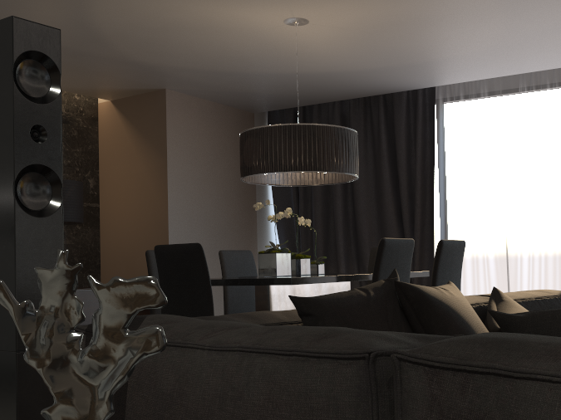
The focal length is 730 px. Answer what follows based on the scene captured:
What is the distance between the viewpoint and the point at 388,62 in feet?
19.9

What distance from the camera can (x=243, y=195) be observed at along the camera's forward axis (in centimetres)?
783

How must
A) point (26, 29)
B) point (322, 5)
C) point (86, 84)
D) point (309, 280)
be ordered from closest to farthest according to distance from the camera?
point (26, 29) → point (309, 280) → point (322, 5) → point (86, 84)

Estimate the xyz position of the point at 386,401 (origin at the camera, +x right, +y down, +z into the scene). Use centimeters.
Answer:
(17, 32, 118)

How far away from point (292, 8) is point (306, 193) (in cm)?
332

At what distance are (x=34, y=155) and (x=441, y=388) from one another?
2.68 feet

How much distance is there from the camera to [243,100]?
295 inches

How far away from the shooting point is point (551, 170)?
6.66 m

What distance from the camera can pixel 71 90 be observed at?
7067 millimetres

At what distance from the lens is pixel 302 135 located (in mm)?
4638

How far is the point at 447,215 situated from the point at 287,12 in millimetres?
3143

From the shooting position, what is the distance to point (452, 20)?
5.01 meters

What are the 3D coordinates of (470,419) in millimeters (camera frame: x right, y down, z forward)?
(270, 300, 1010)

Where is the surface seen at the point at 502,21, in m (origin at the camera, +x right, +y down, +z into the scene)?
(1.56, -1.33, 5.03)

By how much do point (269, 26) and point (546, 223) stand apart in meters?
3.23

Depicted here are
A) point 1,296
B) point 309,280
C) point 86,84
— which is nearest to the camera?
point 1,296

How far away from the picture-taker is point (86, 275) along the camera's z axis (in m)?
7.36

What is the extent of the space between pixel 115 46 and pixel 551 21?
3202mm

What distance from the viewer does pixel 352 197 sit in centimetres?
769

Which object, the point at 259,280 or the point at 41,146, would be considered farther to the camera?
the point at 259,280

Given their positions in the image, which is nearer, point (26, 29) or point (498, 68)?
point (26, 29)

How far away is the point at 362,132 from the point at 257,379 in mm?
6375

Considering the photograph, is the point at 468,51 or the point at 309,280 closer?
the point at 309,280
